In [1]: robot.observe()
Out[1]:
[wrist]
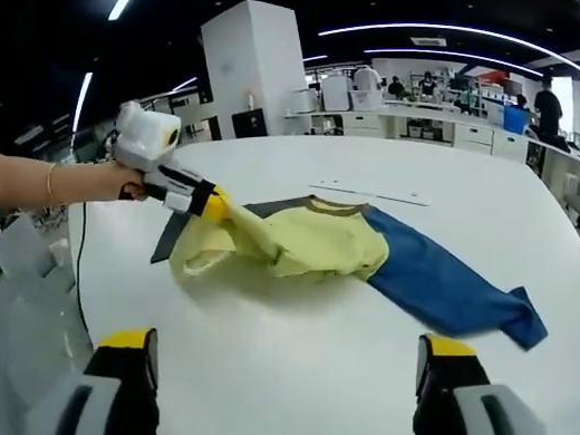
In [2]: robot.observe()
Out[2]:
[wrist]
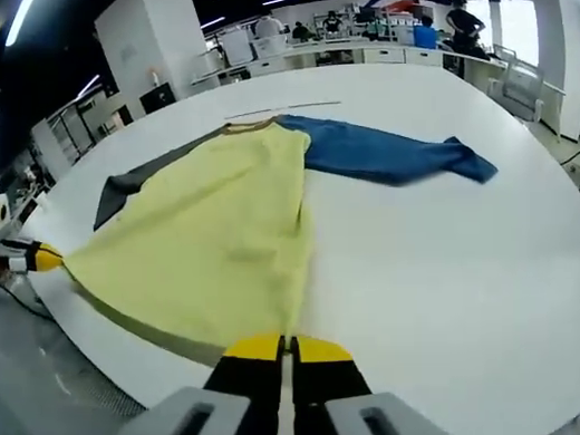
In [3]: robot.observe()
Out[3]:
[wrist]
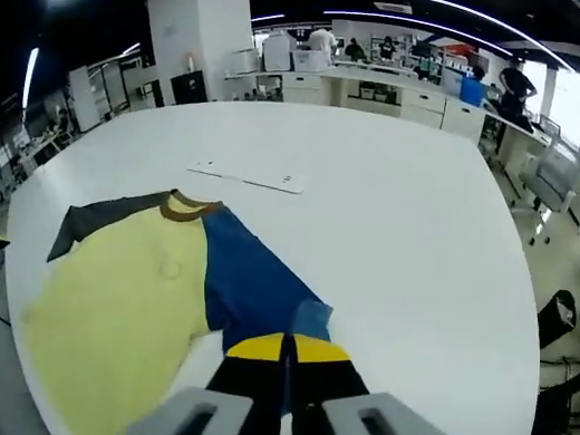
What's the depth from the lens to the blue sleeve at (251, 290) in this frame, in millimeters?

Approximately 258 mm.

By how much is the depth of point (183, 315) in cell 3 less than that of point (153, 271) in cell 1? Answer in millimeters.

126 mm.

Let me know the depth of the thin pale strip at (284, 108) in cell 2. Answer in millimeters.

Approximately 507 mm.

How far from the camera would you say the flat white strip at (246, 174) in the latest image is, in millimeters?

Approximately 470 mm.

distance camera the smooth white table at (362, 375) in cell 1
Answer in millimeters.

Approximately 176 mm.

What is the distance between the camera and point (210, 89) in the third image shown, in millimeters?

Approximately 2321 mm.

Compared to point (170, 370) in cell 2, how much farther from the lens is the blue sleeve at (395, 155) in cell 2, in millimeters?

Approximately 130 mm.

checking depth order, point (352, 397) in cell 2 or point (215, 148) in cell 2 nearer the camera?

Point (352, 397) in cell 2.

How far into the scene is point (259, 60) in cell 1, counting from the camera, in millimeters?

Approximately 2339 mm.

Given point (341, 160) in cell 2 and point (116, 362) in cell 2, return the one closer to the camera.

Point (116, 362) in cell 2.

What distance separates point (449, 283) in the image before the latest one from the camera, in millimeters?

Approximately 145 mm.

